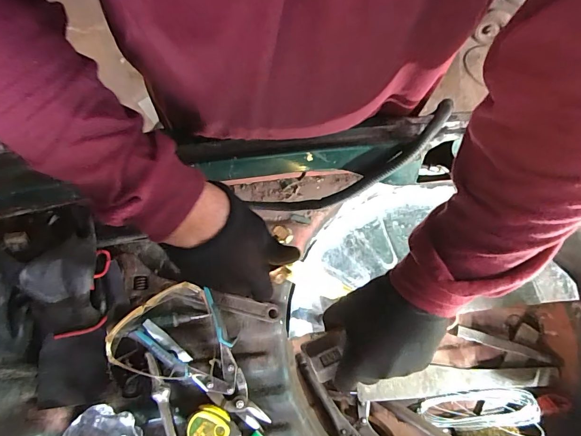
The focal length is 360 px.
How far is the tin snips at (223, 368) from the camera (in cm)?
53.7
